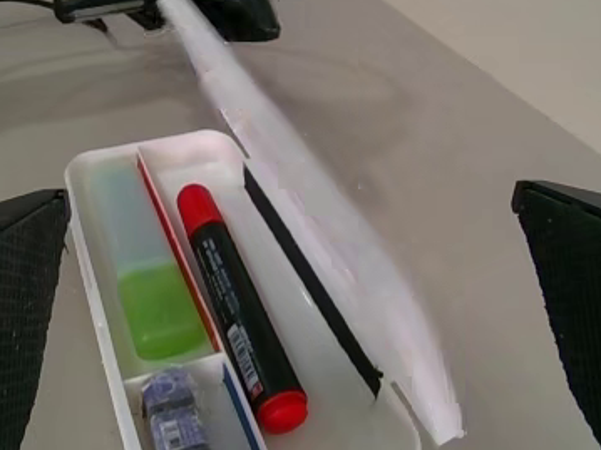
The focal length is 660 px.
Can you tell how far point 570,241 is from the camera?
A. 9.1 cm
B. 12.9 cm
A
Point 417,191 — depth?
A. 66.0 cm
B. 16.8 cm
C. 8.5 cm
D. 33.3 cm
D
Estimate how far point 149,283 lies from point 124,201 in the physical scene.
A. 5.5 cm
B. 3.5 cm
A
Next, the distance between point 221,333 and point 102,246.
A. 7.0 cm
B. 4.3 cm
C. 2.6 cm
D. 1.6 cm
A
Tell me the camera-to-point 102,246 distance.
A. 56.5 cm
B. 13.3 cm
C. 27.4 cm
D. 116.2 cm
C
